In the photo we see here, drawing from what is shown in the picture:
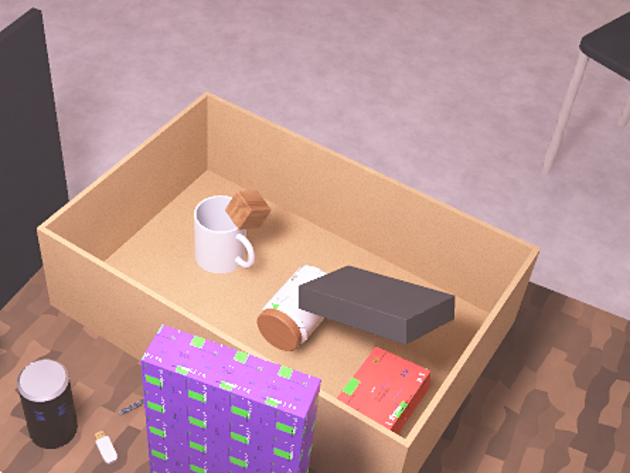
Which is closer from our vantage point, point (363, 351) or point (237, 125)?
point (363, 351)

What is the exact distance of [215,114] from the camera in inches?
61.97

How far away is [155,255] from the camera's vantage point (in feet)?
5.005

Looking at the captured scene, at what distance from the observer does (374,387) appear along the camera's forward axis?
1.332 metres

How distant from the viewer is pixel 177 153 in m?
1.558

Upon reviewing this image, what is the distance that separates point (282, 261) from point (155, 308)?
0.324m

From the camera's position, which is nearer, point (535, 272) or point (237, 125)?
point (237, 125)

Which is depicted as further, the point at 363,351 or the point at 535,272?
the point at 535,272

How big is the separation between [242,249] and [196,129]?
230mm

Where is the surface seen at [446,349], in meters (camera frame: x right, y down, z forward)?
(0.198, 0.170, 1.443)

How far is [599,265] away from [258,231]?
51.40 inches

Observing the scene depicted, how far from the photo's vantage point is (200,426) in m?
1.079

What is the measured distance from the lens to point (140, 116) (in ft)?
9.339

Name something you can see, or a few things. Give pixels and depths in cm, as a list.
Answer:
- cube [248,210]: 141.3 cm
- mug [220,245]: 146.3 cm
- box [228,432]: 106.6 cm

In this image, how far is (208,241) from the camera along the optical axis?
146.0 centimetres

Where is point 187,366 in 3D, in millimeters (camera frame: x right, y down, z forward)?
(-139, 141, 1026)

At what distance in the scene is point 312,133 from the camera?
2853mm

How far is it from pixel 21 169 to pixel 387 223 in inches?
29.89
